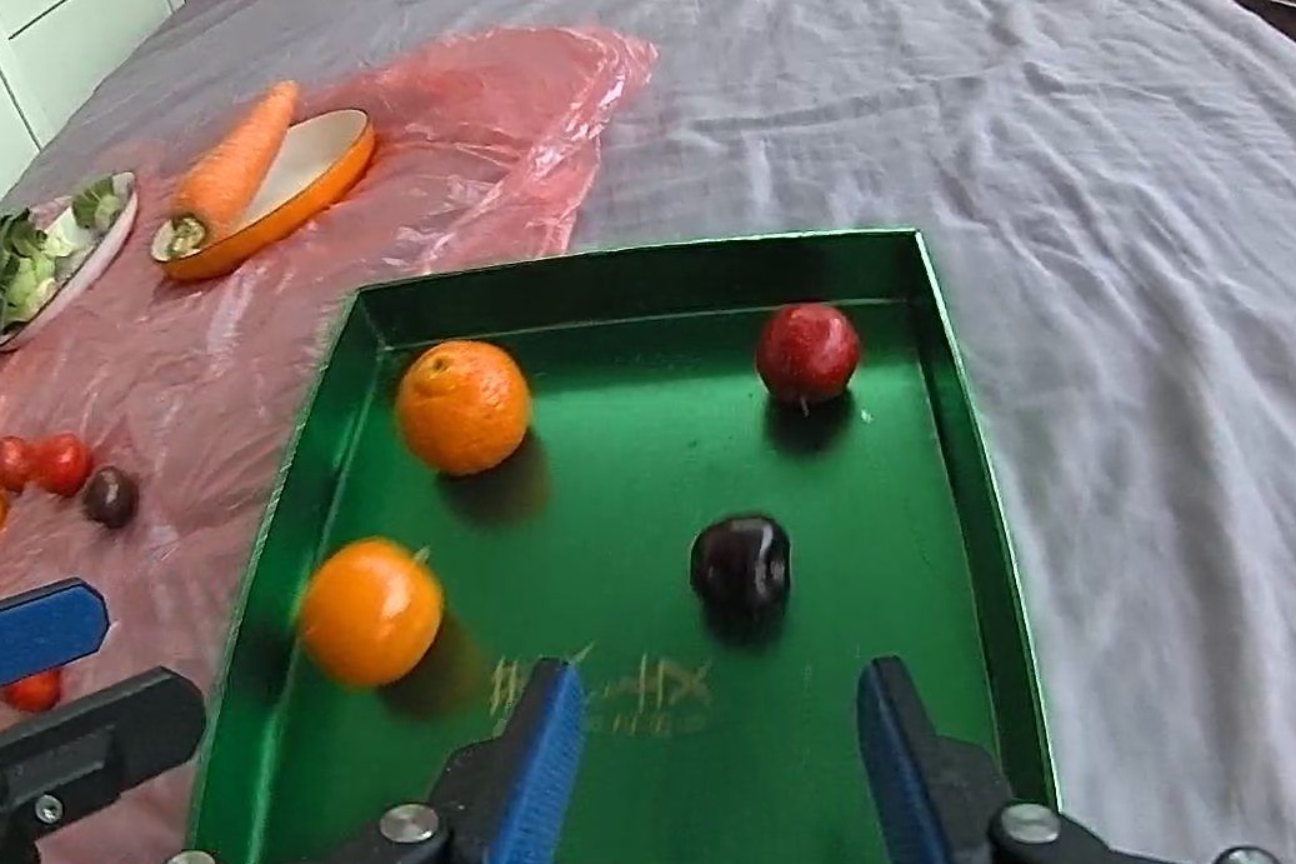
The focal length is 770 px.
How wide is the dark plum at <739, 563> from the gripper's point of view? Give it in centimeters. Best guess: 2.7 cm.
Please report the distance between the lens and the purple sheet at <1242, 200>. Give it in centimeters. Around 29.2 cm.
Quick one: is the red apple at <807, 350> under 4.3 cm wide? yep
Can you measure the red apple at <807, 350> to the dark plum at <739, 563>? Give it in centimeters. I get 7.4 cm.
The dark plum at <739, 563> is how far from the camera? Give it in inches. Looks like 8.0 in.
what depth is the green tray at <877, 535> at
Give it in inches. Its depth is about 8.9 in.
